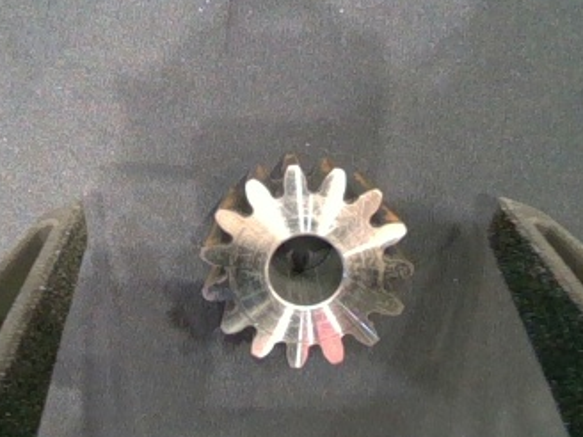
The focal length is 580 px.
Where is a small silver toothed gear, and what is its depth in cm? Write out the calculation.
Position in the image: (308, 263)
Edges: (225, 199), (369, 315)
Apparent size = √((369 − 225)² + (315 − 199)²) = 185 px
Actual size ≈ 4.2 cm
Distance from the camera = focal length × actual size / apparent size = 580 × 4.2 / 185 = 13.2 cm
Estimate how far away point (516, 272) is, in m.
0.11
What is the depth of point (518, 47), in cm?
12.5
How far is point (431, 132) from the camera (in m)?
0.13
